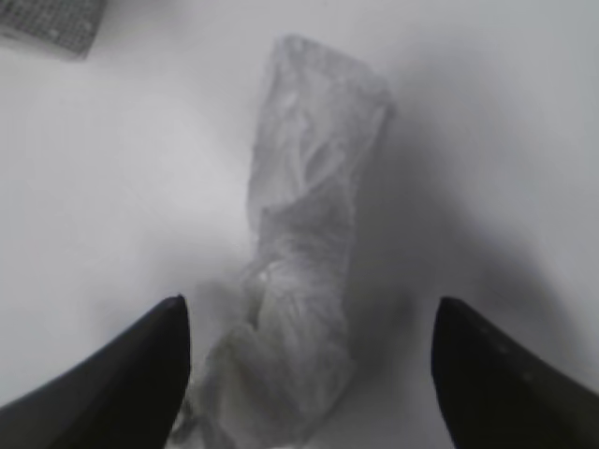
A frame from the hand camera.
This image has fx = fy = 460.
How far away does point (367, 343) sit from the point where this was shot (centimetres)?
approximately 15.3 cm
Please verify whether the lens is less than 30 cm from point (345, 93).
yes
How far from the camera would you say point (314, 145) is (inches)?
approximately 5.5 in
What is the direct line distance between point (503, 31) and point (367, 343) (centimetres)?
approximately 10.6 cm
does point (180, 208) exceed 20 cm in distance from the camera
no
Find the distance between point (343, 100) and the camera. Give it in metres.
approximately 0.140 m
